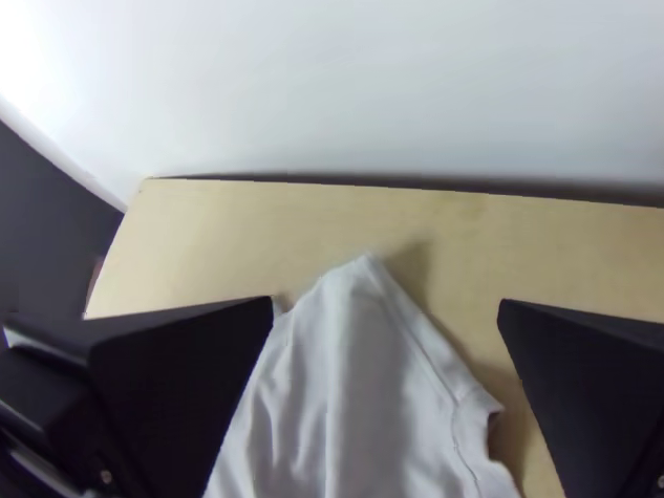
Operator: Say how much deeper point (x=373, y=148) sits than point (x=511, y=447). Measure in mm. Answer in JSON.
Robot: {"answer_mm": 130}
Operator: Depth-wise, point (x=380, y=277) or point (x=122, y=108): which comes first? Answer in JSON.
Robot: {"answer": "point (x=380, y=277)"}
Operator: Next, the distance between point (x=380, y=277) and point (x=442, y=95). Measure in mm. Answer in JSON.
Robot: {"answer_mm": 123}
Operator: Please report the distance between the lens and point (x=366, y=82). Measure in mm. Answer in JSON.
Robot: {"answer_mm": 222}
